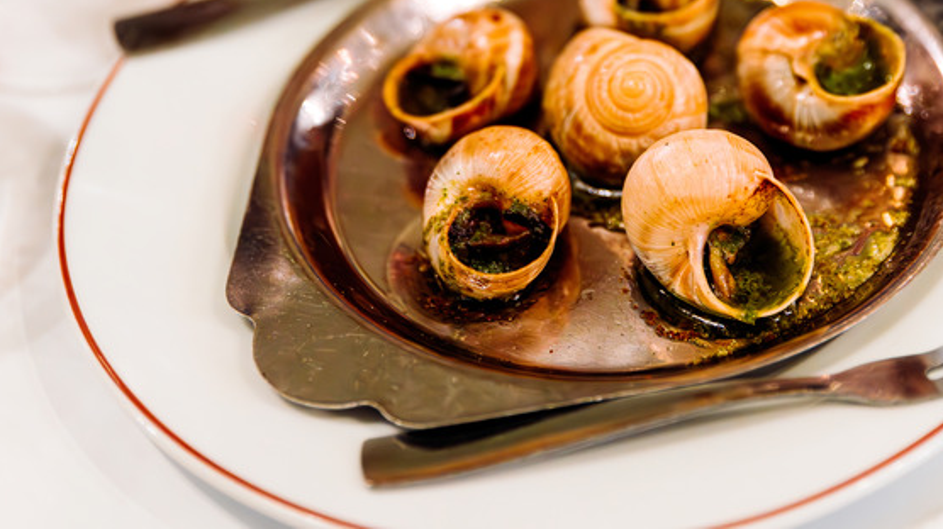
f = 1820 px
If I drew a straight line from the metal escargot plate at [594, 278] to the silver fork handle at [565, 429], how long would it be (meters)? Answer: 0.048 meters
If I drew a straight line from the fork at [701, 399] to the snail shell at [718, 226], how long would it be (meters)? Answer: 0.043 meters
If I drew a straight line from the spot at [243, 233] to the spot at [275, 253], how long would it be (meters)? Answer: 0.010 meters
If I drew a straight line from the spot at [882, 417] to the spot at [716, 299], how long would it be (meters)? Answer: 0.041 meters
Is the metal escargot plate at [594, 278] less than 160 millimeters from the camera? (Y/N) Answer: N
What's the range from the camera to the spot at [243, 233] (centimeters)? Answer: 37.1 centimeters
